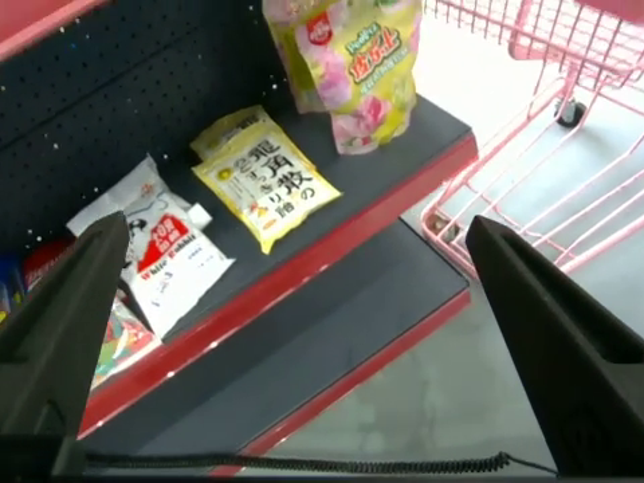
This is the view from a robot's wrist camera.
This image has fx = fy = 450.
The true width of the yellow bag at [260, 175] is 13 centimetres.
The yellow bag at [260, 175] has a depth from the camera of 63 centimetres.
